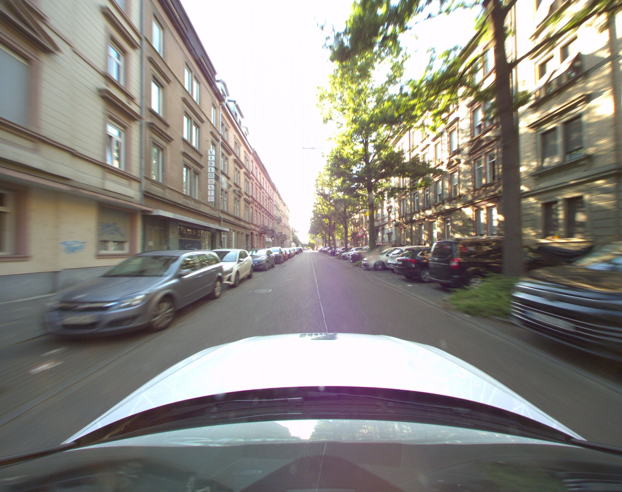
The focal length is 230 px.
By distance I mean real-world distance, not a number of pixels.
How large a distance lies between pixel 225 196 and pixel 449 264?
21.6 m

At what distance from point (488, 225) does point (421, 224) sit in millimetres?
9692

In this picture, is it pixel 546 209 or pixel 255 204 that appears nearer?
pixel 546 209

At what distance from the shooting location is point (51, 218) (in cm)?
746

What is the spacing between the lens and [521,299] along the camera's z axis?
11.5 ft

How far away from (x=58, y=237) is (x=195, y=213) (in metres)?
9.21

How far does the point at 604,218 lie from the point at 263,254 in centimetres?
1655

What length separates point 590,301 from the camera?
2756mm

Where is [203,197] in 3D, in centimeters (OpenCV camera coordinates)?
(-868, -362, 1810)

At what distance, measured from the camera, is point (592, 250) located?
3.95m

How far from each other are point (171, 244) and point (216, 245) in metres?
6.72

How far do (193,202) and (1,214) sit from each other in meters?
10.0

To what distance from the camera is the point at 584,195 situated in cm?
984

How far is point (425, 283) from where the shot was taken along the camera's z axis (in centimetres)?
935

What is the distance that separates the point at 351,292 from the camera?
760 cm

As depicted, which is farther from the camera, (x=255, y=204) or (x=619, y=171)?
(x=255, y=204)

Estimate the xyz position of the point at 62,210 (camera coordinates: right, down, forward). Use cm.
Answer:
(-835, -112, 768)

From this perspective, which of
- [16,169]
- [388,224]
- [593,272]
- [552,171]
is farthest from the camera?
[388,224]

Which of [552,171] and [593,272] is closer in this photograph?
[593,272]

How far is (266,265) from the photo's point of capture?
15.2 m

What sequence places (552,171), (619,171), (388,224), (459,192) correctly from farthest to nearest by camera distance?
1. (388,224)
2. (459,192)
3. (552,171)
4. (619,171)

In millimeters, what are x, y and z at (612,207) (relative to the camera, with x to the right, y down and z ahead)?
(11425, -1399, 8962)

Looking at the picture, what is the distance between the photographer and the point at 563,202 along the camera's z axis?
1071cm
